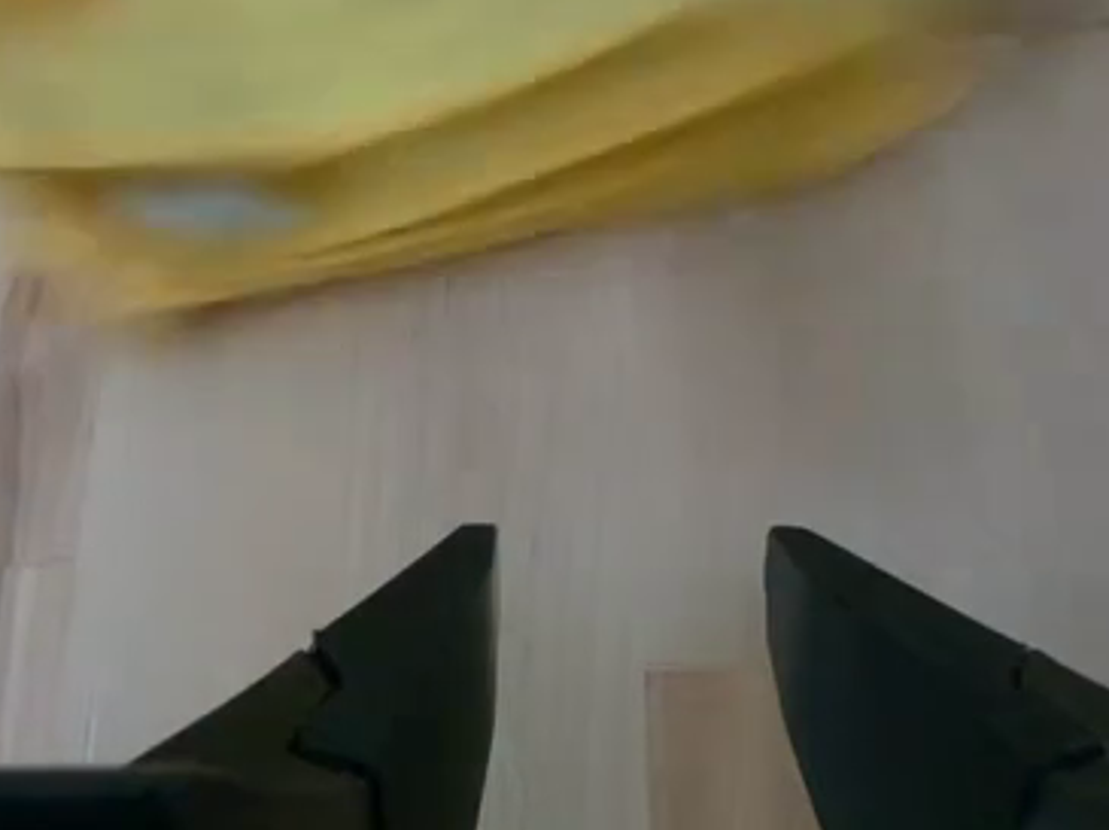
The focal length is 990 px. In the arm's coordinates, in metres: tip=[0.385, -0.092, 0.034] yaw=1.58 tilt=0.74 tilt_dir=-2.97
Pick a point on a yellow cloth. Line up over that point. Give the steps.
Yellow cloth: at (496, 41)
Spot straight below the gripper: (648, 607)
Error right in the picture: about -0.018 m
Error up in the picture: about 0.084 m
Picture right, in the arm's axes = (cos(yaw), sin(yaw)) = (cos(1.58), sin(1.58)) = (-0.009, 1.000)
Picture up, in the arm's axes = (-sin(yaw), cos(yaw)) = (-1.000, -0.009)
Move = error right * picture right + error up * picture up = -0.018 * (-0.009, 1.000) + 0.084 * (-1.000, -0.009) = (-0.084, -0.019) m
New position = tip + move = (0.385, -0.092) + (-0.084, -0.019) = (0.301, -0.111) m
Distance to move = sqrt((-0.084)^2 + (-0.019)^2) = 0.086 m
Already lined up (within 0.02 m)? 0.086 >= 0.02, so no
